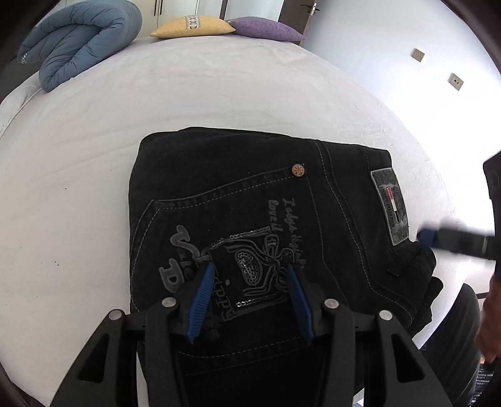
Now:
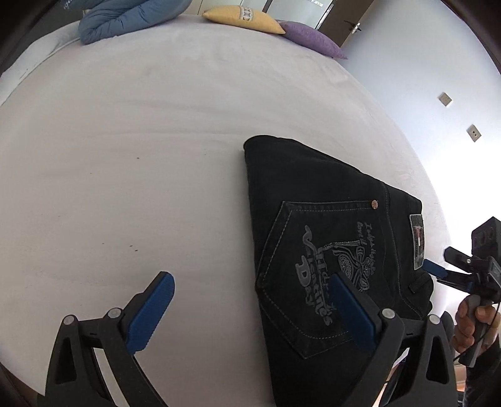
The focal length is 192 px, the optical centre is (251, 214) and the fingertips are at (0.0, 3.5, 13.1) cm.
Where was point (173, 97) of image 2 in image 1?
[99, 126]
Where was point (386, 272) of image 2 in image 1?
[330, 261]
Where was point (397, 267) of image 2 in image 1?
[357, 249]
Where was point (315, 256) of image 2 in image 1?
[195, 259]
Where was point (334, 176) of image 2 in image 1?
[228, 153]
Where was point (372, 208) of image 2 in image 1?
[295, 176]
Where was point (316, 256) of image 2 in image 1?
[198, 259]
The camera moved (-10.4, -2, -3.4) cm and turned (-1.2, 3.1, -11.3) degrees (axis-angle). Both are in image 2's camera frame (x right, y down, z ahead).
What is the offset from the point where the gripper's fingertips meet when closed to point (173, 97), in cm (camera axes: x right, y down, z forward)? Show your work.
Match in image 1: (99, 126)
Lens distortion: too large to triangulate
Depth by eye ~ 22.0 cm
Right of the camera ~ -11.1 cm
Down from the camera ~ -16.7 cm
Offset = (right, down, depth) - fingertips = (-11.1, -16.7, 22.0) - (0.0, 3.5, 13.1) = (-11.1, -20.2, 8.9) cm
Is that point where the fingertips would close? no
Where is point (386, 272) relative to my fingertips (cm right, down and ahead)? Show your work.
Match in image 1: (330, 261)
Lens distortion: too large to triangulate
Depth by eye ~ 16.9 cm
Right of the camera ~ 15.1 cm
Down from the camera ~ 6.5 cm
Offset = (right, down, depth) - fingertips = (15.1, 6.5, 16.9) - (0.0, 3.5, 13.1) = (15.1, 3.0, 3.8) cm
Is that point where the fingertips would close? no
